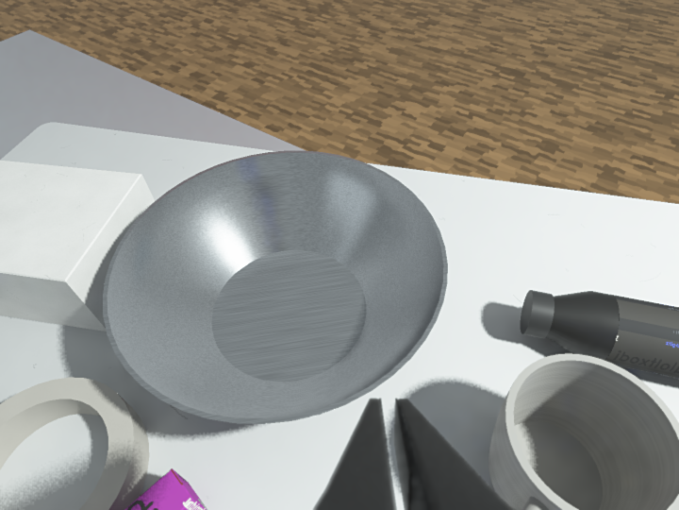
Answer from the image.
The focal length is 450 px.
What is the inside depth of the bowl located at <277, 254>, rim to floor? Around 6.2 centimeters
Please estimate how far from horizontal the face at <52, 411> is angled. Around 90°
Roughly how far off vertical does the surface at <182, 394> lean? Around 31°
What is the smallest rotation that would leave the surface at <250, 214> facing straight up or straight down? Around 50°
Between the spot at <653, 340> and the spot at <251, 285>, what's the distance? Around 26.6 centimeters
